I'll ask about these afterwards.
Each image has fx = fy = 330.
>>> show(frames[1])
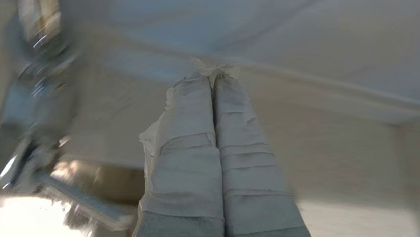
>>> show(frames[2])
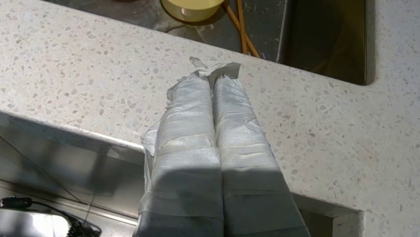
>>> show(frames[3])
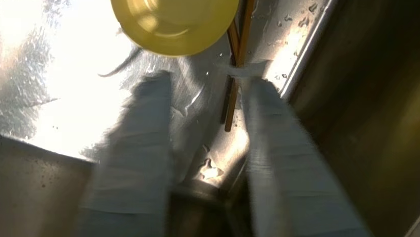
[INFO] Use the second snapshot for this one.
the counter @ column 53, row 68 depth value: 23.1 centimetres.
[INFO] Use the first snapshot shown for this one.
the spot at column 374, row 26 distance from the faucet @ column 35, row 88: 27.5 centimetres.
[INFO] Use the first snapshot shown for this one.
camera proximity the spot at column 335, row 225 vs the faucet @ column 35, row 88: The faucet @ column 35, row 88.
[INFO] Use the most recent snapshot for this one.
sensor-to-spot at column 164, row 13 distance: 32.5 centimetres.
